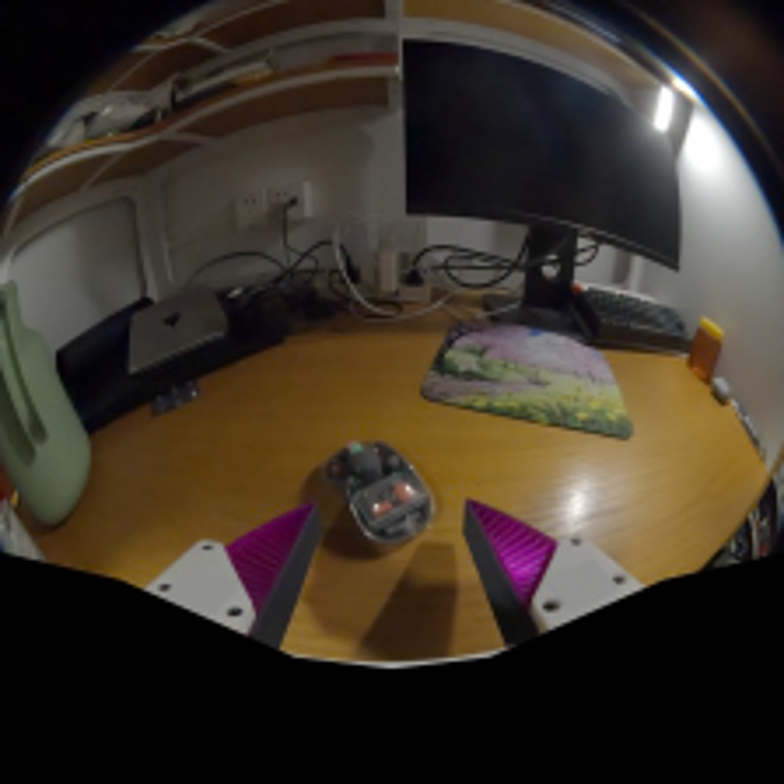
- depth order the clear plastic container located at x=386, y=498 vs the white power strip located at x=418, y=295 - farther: the white power strip
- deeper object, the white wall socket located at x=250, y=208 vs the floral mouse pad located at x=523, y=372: the white wall socket
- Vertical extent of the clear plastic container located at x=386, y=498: 3.2 cm
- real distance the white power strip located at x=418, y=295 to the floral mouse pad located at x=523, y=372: 28.4 cm
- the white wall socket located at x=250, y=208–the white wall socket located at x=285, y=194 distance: 8.9 cm
